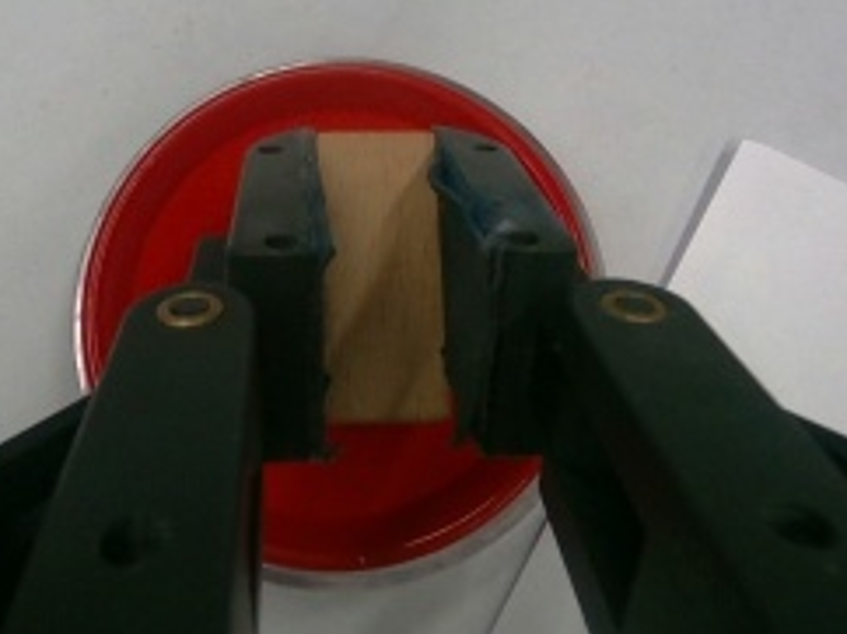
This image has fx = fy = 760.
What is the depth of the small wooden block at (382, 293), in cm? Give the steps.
True size ≈ 3.6 cm
Endpoints: (373, 135), (390, 421)
Apparent size = √((390 − 373)² + (421 − 135)²) = 287 px
Depth = focal length × true size / apparent size = 760 × 3.6 / 287 = 9.5 cm
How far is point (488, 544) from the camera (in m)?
0.105
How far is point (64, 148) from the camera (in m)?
0.138
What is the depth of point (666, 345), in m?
0.069
